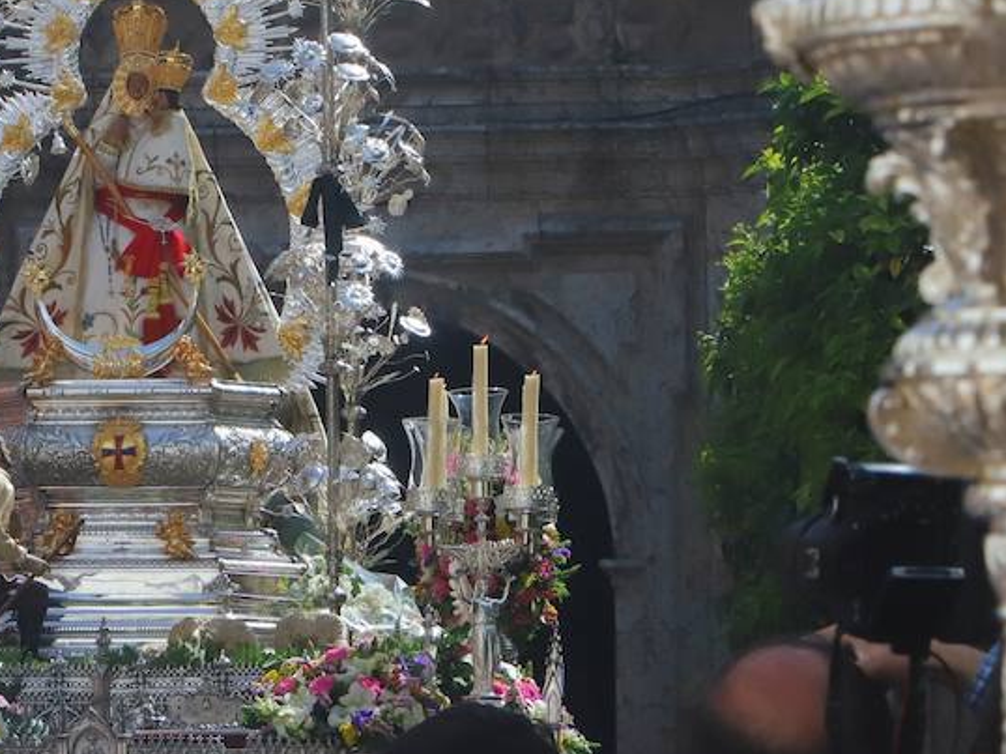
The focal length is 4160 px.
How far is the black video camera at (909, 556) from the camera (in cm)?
472.3
